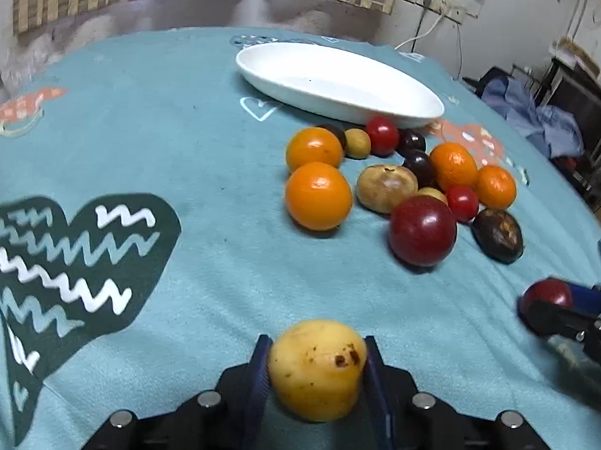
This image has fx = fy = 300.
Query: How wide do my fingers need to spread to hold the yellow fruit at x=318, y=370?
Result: 0.034 m
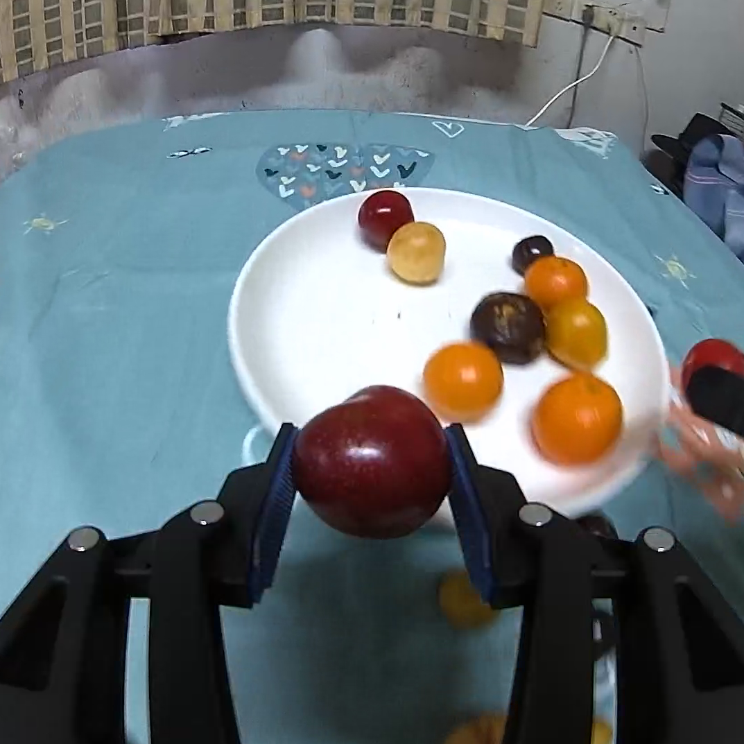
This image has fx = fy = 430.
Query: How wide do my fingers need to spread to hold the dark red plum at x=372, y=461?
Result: 0.038 m
